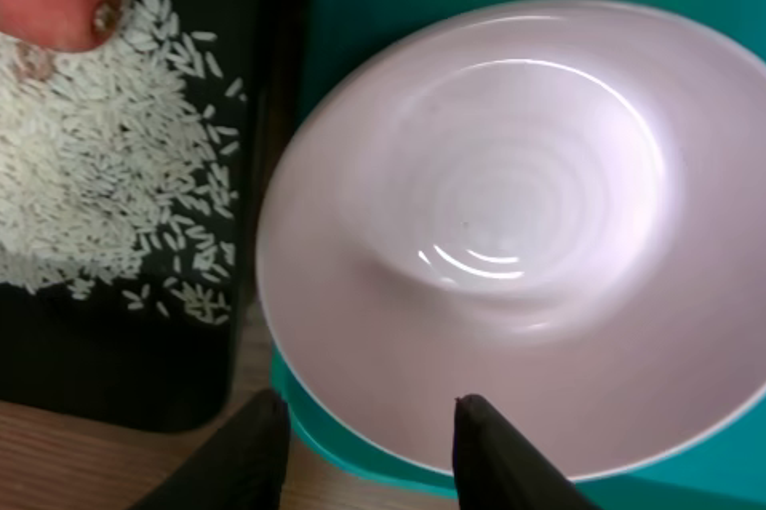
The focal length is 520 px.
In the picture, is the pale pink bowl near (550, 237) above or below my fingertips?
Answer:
The pale pink bowl near (550, 237) appears above the fingertips in the picture.
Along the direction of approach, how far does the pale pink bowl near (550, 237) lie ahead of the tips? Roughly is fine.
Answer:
7 cm along the approach axis.
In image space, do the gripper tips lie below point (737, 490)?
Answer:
No.
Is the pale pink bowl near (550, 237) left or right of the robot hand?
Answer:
Right, no doubt.
